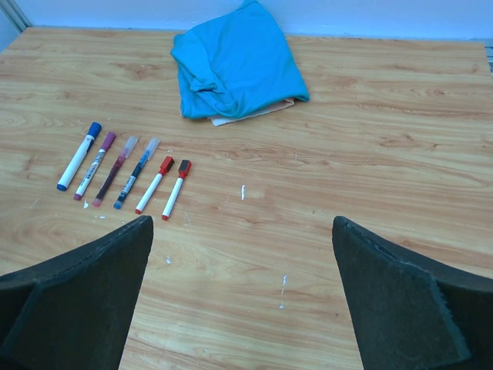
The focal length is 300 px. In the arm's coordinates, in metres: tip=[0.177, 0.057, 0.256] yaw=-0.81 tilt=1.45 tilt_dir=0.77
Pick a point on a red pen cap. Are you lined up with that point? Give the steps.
Red pen cap: pixel (168, 162)
Where the gripper would land if lowered straight down: (260, 313)
Gap right in the image: about -0.142 m
Gap up in the image: about 0.229 m
Image right, in the arm's axes = (cos(yaw), sin(yaw)) = (cos(-0.81), sin(-0.81)) = (0.689, -0.724)
Image up, in the arm's axes = (-sin(yaw), cos(yaw)) = (0.724, 0.689)
Move = gap right * image right + gap up * image up = -0.142 * (0.689, -0.724) + 0.229 * (0.724, 0.689) = (0.068, 0.261) m
Target = tip + move = (0.177, 0.057) + (0.068, 0.261) = (0.245, 0.318) m
Length of the move = sqrt(0.068^2 + 0.261^2) = 0.270 m
Lined up (within 0.02 m)? 0.270 >= 0.02, so no
